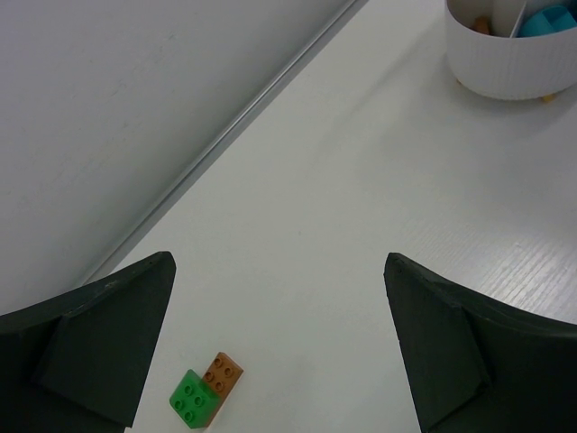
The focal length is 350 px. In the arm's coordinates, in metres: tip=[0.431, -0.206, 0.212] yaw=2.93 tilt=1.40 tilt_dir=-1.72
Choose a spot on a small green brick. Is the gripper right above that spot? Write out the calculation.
Small green brick: pixel (195, 401)
Going straight down, the gripper lands at: (374, 342)
Offset right in the image ~ -0.168 m
Offset up in the image ~ -0.047 m
Image right, in the arm's axes = (cos(yaw), sin(yaw)) = (cos(2.93), sin(2.93)) = (-0.978, 0.210)
Image up, in the arm's axes = (-sin(yaw), cos(yaw)) = (-0.210, -0.978)
Move = offset right * image right + offset up * image up = -0.168 * (-0.978, 0.210) + (-0.047) * (-0.210, -0.978) = (0.174, 0.011) m
Target = tip + move = (0.431, -0.206) + (0.174, 0.011) = (0.605, -0.195) m
Length of the move = sqrt(0.174**2 + 0.011**2) = 0.174 m
Lined up (within 0.02 m)? 0.174 >= 0.02, so no
